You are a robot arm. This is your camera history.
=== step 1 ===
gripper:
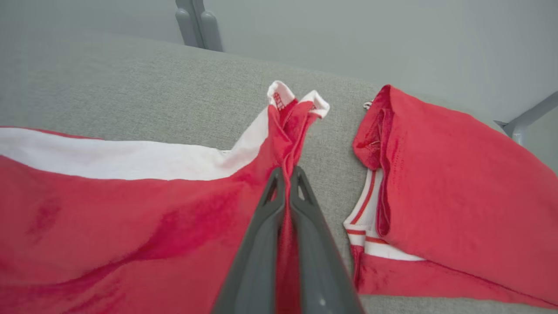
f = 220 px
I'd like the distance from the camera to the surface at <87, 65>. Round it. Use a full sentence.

The surface at <87, 65> is at a depth of 25 cm.

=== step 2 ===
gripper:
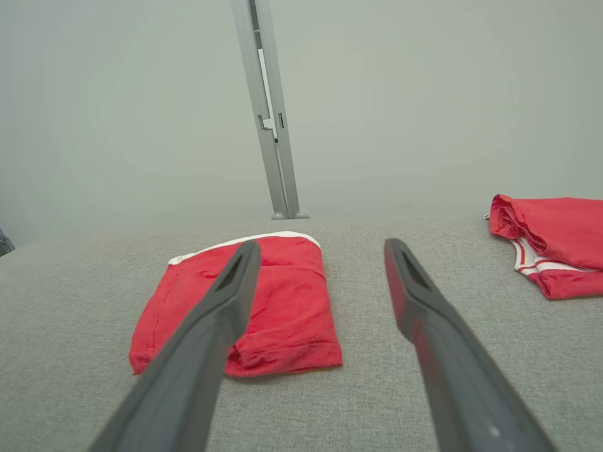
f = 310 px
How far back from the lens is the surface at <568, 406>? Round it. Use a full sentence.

The estimated depth of the surface at <568, 406> from the camera is 19 cm.

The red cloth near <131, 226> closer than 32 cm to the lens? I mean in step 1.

yes

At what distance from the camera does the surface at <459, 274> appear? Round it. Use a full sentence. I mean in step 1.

The surface at <459, 274> is at a depth of 16 cm.

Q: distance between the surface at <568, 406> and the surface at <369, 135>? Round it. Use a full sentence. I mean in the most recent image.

The real-world distance between the surface at <568, 406> and the surface at <369, 135> is approximately 64 cm.

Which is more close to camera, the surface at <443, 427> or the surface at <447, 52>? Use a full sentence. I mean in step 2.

Between the surface at <443, 427> and the surface at <447, 52>, the one closer to the camera is the surface at <443, 427>.

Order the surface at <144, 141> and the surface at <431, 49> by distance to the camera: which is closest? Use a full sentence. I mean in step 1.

Checking the surface at <144, 141> against the surface at <431, 49>, the one with less depth is the surface at <144, 141>.

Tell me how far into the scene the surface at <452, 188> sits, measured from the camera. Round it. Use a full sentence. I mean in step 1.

The camera is separated from the surface at <452, 188> by 18 cm.

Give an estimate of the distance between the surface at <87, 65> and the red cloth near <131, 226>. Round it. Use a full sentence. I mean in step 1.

From the surface at <87, 65> to the red cloth near <131, 226> it is 23 cm.

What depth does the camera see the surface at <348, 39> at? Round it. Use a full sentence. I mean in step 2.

The surface at <348, 39> has a depth from the camera of 65 cm.

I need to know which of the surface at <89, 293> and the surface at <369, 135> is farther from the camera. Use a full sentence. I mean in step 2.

Between the surface at <369, 135> and the surface at <89, 293>, the one that lies farther from the camera is the surface at <369, 135>.

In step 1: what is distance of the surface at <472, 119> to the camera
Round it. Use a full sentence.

The surface at <472, 119> lies at roughly 21 cm from the camera.

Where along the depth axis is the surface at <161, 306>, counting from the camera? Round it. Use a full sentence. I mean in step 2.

The photo places the surface at <161, 306> at a depth of 29 cm.

